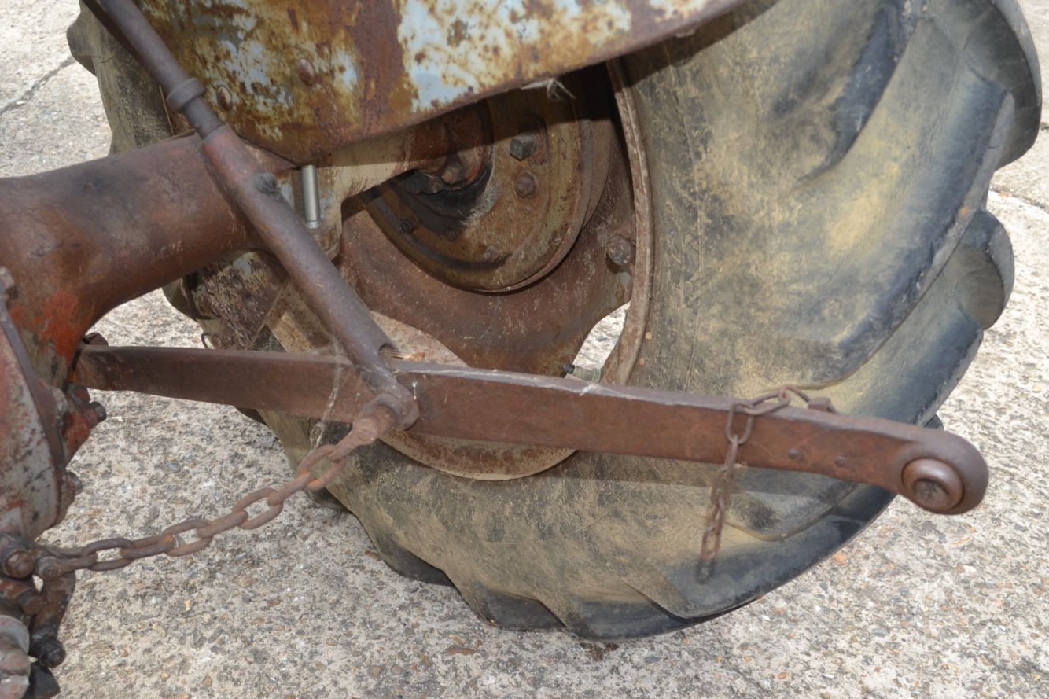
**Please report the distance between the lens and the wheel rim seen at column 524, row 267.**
~1.83 m

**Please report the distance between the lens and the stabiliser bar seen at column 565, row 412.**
~1.37 m

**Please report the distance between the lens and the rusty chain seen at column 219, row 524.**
~1.36 m

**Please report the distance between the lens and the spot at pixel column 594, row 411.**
~1.35 m

